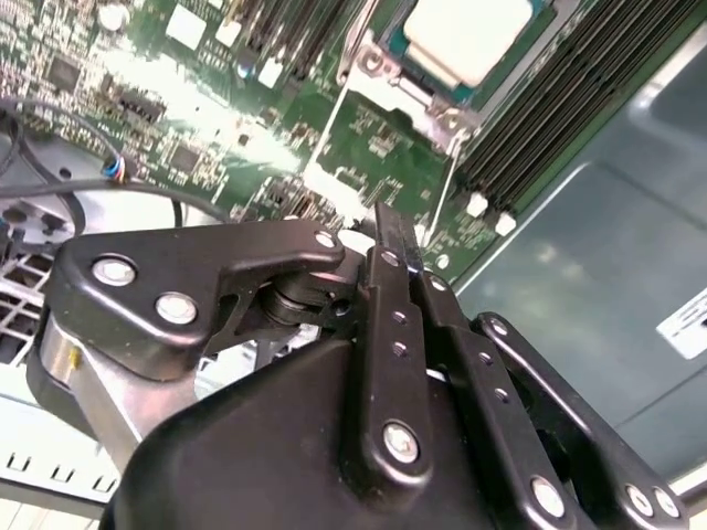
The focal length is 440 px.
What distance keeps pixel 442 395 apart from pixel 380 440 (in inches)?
1.24

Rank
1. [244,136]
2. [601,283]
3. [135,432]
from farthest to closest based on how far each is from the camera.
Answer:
[244,136] → [601,283] → [135,432]

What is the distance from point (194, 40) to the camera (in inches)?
7.22

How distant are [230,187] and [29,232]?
11.3 centimetres

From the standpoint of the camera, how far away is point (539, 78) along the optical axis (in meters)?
0.200

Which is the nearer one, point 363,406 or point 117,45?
point 363,406

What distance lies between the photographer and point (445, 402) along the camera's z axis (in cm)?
8.6

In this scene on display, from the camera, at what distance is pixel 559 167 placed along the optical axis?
22.5 cm

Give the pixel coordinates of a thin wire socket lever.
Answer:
(447, 181)

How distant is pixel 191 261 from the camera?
0.082 meters

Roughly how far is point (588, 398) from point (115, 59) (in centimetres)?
23.4

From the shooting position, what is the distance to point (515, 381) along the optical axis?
10.9 cm

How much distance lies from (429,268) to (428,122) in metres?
0.089

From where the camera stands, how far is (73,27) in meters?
0.178

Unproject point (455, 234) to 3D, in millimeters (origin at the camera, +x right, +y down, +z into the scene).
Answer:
(58, -16, 245)

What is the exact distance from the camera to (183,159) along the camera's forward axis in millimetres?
211

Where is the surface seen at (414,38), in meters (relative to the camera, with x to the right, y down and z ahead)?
(0.026, -0.094, 0.182)

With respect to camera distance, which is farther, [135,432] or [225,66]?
[225,66]
